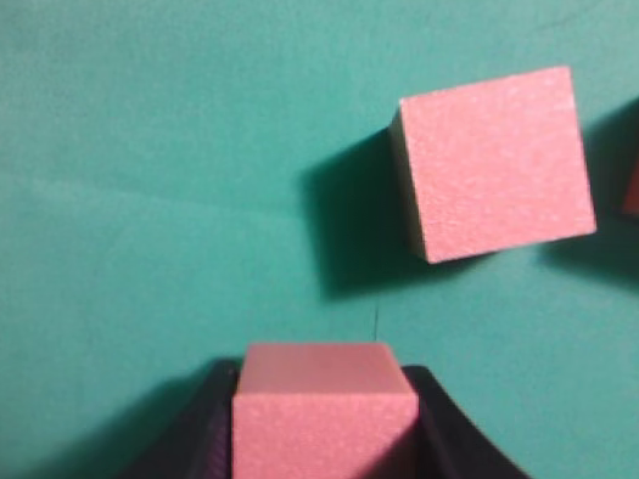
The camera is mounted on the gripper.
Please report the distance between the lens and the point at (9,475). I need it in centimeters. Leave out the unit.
14.8

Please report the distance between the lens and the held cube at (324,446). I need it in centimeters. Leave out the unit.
9.7

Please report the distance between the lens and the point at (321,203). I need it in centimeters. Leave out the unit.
14.0

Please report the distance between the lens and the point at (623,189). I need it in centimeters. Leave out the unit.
13.6

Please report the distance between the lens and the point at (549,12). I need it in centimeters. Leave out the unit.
13.4

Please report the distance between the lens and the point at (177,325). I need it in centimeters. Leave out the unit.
14.3

